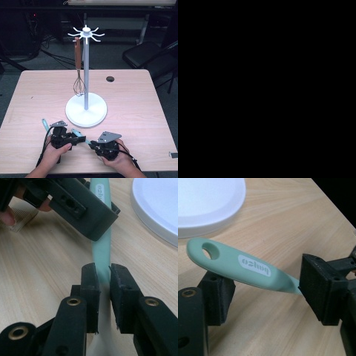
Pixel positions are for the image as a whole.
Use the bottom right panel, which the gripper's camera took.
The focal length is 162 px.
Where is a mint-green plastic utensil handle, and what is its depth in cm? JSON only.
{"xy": [240, 266], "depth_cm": 8.3}
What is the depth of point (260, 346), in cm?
11.8
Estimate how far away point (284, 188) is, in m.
0.291
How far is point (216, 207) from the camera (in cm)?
15.1
